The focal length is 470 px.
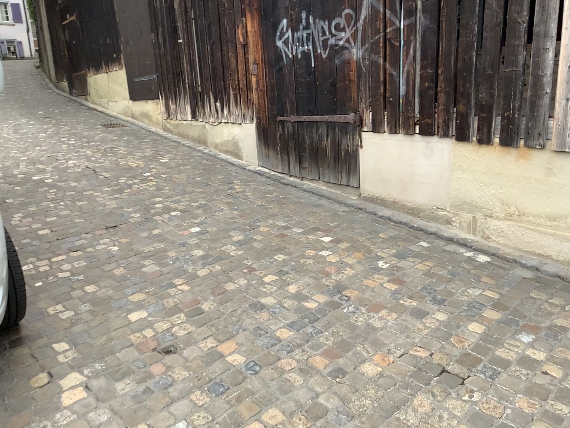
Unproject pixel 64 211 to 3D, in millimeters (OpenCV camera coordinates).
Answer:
(-2039, -23, 4484)

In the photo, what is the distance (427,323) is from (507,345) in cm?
40

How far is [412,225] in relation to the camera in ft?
13.1

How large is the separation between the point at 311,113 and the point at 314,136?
0.74 ft

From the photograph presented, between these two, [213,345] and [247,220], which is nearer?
[213,345]

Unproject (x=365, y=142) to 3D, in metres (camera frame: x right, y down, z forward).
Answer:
(0.77, -0.65, 4.29)

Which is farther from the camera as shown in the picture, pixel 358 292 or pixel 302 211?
pixel 302 211

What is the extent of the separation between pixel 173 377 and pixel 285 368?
0.52 metres

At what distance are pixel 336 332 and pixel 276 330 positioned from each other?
0.32m

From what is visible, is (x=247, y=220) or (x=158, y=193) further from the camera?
(x=158, y=193)

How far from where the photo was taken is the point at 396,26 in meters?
3.71

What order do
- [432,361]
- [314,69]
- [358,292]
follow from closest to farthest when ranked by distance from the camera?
[432,361] → [358,292] → [314,69]

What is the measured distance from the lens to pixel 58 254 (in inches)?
140

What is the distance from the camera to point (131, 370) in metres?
2.27

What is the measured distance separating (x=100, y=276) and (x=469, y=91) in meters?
2.88

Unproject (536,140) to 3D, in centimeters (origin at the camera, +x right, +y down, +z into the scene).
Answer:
(166, -48, 306)

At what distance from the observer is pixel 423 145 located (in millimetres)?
3787

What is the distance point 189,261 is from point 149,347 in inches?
41.8

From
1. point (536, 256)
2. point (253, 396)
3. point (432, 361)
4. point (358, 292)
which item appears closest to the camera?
point (253, 396)

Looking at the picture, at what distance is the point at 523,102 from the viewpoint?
10.2 feet

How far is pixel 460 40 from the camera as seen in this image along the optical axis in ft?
10.9

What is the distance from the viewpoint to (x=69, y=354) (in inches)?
94.1

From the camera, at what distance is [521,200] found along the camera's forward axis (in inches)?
128
